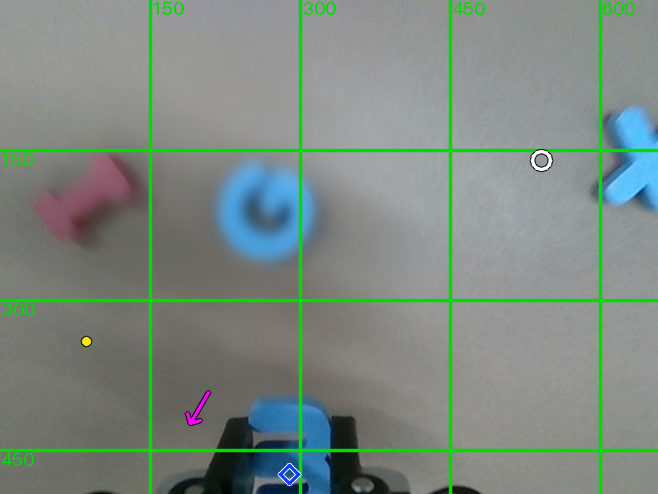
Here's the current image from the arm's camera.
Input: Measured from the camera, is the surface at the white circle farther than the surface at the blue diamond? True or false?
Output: True
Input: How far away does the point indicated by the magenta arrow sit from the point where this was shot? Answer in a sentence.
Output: The point indicated by the magenta arrow has a depth from the camera of 7.3 inches.
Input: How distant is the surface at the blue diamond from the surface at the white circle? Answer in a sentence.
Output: The 3D distance between the surface at the white circle and the surface at the blue diamond comes to 5.1 inches.
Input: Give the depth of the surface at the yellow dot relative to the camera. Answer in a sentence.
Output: The surface at the yellow dot appears at a camera distance of 7.2 inches.
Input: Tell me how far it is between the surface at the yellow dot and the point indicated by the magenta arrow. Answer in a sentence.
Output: As the crow flies, the surface at the yellow dot to the point indicated by the magenta arrow is 1.8 inches.
